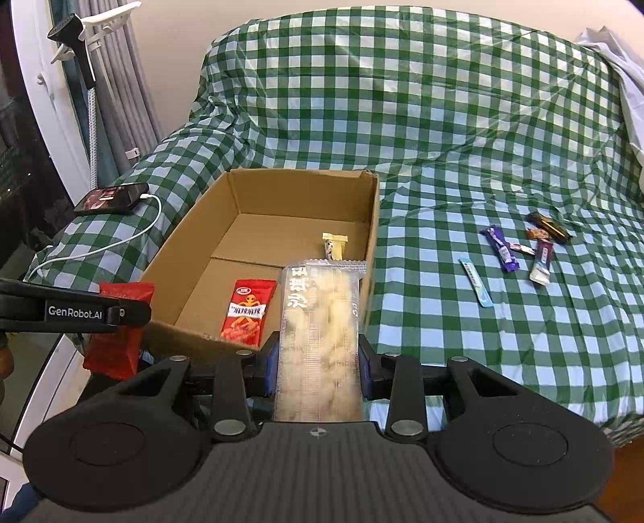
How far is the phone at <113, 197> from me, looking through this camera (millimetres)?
433 millimetres
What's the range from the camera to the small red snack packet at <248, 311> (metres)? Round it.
0.41 metres
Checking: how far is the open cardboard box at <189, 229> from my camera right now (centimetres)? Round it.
44 centimetres
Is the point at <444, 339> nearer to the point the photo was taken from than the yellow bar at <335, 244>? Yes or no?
yes
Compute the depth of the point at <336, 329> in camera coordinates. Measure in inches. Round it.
5 inches
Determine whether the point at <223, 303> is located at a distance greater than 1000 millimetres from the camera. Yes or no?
no
